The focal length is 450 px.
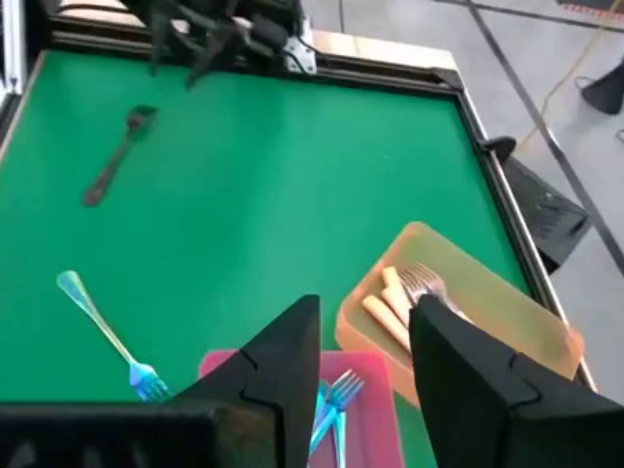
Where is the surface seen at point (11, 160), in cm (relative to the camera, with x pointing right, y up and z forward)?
(-39.3, 9.6, 59.1)

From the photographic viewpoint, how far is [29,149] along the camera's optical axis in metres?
0.608

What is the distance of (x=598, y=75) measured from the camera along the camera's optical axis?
9.392 feet

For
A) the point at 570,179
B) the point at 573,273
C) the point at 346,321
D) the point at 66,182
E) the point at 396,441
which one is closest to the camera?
the point at 396,441

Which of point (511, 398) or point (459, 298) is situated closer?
point (511, 398)

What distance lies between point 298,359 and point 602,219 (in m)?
2.397

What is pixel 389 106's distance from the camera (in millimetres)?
826

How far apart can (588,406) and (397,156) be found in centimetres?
71.4

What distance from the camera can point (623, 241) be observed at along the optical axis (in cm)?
198.3

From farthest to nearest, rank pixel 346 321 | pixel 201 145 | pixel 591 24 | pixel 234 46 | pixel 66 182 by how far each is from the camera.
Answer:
pixel 591 24
pixel 234 46
pixel 201 145
pixel 66 182
pixel 346 321

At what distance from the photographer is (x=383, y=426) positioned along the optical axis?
0.461 meters

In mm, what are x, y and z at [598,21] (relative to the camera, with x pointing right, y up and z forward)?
(2196, 1633, 3364)

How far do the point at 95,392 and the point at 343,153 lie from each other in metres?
0.482

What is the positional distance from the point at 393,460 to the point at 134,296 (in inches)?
13.07

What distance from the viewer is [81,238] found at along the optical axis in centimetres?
54.5

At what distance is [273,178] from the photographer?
665 mm

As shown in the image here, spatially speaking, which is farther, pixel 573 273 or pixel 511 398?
pixel 573 273

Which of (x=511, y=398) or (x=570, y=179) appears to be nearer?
(x=511, y=398)

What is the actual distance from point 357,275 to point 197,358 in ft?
0.742

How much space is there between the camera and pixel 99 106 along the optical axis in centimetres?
68.0

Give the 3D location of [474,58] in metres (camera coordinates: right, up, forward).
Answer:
(0.993, 1.072, 2.709)

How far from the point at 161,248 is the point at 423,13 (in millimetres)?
2962

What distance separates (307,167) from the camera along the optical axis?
27.17 inches
